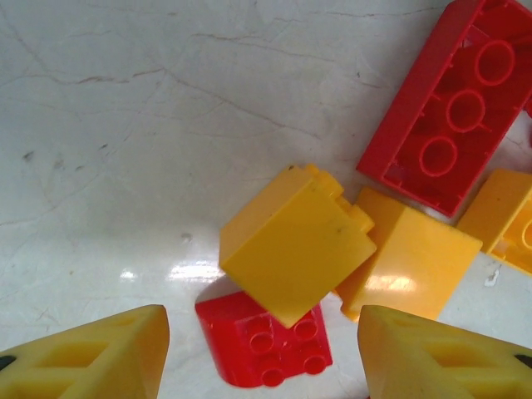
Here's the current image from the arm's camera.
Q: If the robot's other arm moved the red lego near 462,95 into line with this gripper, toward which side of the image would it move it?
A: left
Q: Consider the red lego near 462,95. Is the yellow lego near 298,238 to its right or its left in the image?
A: left
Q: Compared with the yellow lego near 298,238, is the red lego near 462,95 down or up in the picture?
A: up
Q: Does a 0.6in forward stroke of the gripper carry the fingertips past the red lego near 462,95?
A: no
